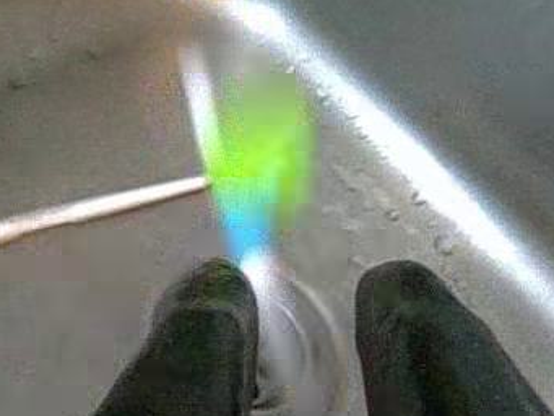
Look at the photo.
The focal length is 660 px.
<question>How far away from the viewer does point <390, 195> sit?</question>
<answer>I'd say 338 mm.</answer>
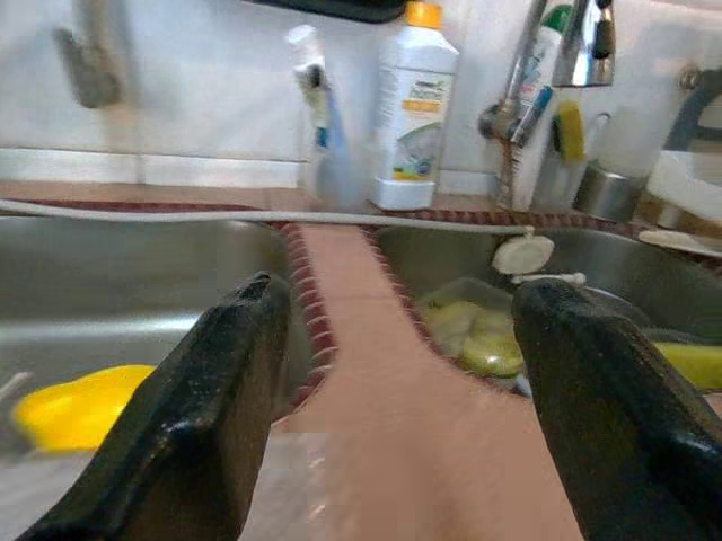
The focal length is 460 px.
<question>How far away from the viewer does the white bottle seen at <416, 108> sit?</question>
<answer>I'd say 511 mm.</answer>
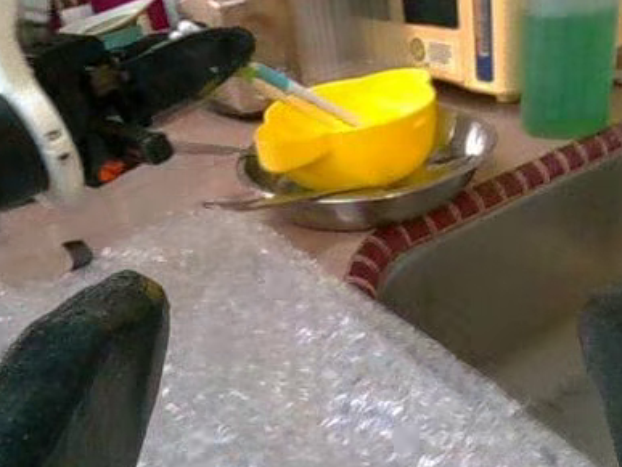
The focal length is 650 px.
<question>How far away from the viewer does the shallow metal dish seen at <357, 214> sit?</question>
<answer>I'd say 368 mm.</answer>
